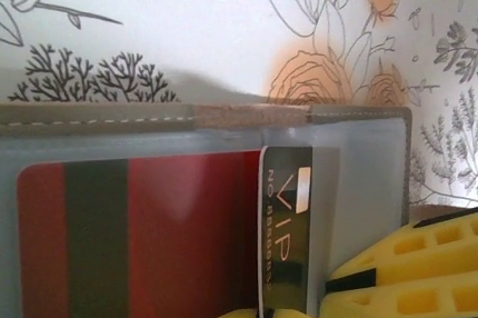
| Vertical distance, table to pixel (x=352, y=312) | 2.4 cm |
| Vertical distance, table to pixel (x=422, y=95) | 0.0 cm |
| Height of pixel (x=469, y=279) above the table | 4.6 cm |
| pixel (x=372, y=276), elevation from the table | 1.7 cm |
